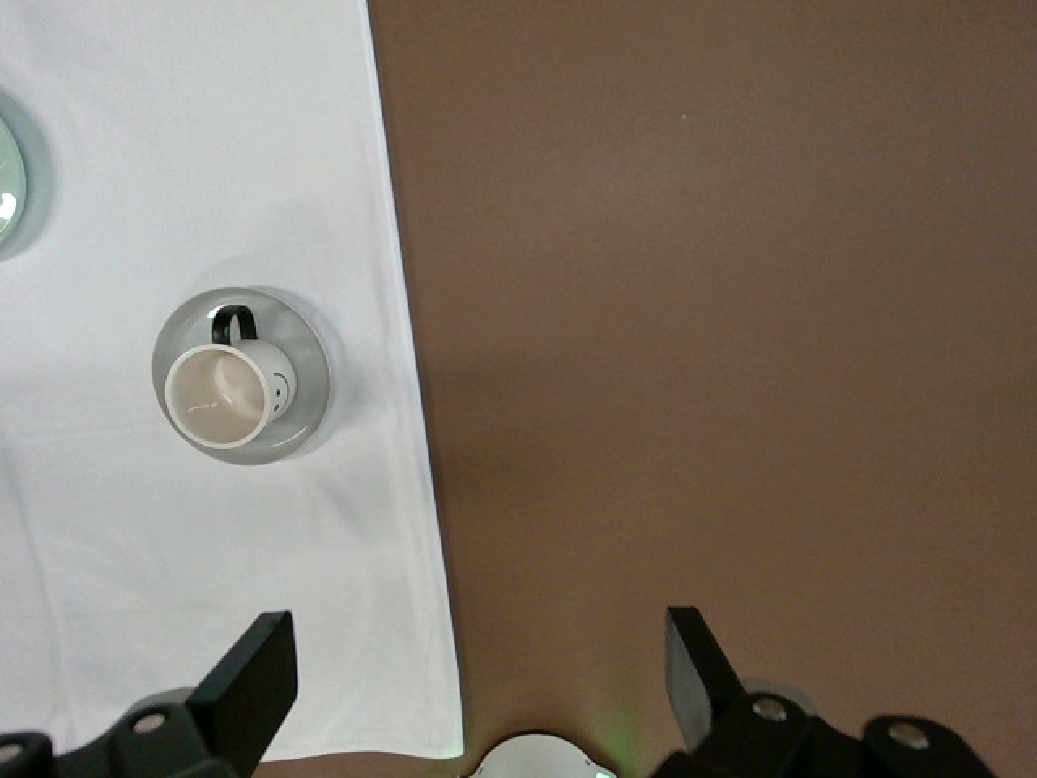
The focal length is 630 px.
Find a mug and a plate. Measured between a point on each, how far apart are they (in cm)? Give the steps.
Mug: at (229, 388), depth ~ 63.9 cm
Plate: at (279, 323), depth ~ 63.0 cm
Offset across the image ~ 8.5 cm
Depth offset = 63.9 - 63.0 = 0.9 cm
Straight-line distance = sqrt(offset across the image**2 + depth offset**2) = sqrt(8.5**2 + 0.9**2) = 8.5 cm
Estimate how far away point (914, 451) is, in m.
0.638
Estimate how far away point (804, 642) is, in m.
0.681
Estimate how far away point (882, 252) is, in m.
0.603
